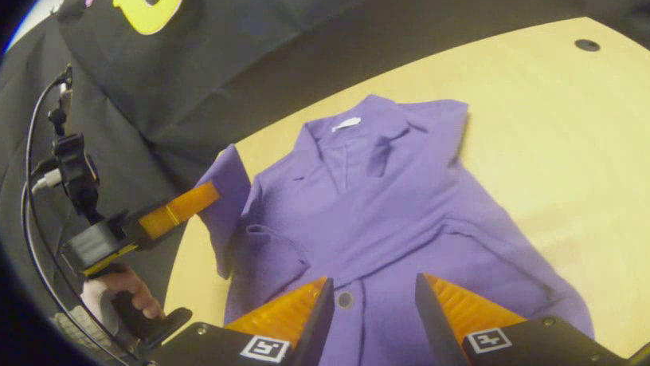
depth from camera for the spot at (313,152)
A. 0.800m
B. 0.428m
B
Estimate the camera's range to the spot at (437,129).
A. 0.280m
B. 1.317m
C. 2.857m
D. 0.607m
A
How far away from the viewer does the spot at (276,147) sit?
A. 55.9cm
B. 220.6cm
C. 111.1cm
A
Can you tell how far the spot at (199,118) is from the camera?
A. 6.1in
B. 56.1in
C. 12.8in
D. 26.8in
D
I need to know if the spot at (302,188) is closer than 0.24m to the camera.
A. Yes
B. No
B
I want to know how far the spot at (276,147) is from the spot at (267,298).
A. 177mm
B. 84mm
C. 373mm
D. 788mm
C
